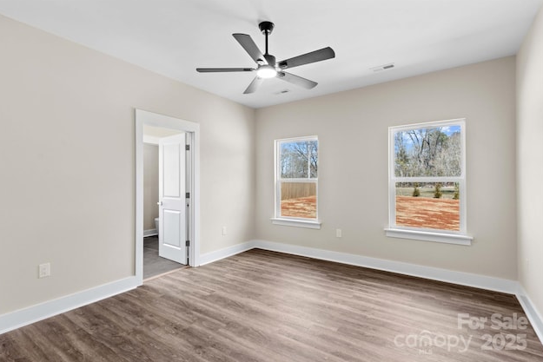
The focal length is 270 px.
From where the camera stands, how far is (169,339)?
2.24m

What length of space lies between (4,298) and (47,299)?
0.32 metres

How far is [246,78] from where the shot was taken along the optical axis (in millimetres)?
3769

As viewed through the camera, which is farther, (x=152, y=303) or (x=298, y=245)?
(x=298, y=245)

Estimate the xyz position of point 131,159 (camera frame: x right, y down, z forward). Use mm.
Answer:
(-1732, -270, 3300)

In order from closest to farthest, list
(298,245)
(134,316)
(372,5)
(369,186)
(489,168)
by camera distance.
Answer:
1. (372,5)
2. (134,316)
3. (489,168)
4. (369,186)
5. (298,245)

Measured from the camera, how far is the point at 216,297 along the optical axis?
9.99 feet

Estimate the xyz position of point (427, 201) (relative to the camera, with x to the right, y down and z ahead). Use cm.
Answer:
(214, 28, 368)

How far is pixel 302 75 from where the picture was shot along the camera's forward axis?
12.0 feet

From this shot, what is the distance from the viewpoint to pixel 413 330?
237 centimetres

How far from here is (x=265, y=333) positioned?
2.32 meters

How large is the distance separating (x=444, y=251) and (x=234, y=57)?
11.7ft

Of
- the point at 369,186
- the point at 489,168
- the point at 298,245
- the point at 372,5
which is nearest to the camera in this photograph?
the point at 372,5

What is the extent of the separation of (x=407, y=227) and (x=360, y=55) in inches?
95.1

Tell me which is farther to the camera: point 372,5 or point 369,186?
point 369,186

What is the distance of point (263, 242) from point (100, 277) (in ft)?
9.32

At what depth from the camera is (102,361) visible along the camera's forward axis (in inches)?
77.3

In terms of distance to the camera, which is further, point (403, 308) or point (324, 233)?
point (324, 233)

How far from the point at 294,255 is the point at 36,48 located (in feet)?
14.2

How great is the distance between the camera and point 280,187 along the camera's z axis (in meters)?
5.14

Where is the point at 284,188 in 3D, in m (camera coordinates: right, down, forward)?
(0.25, 0.15, 5.10)

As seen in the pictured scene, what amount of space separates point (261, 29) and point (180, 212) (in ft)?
9.62

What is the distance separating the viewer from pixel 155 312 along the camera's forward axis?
269cm
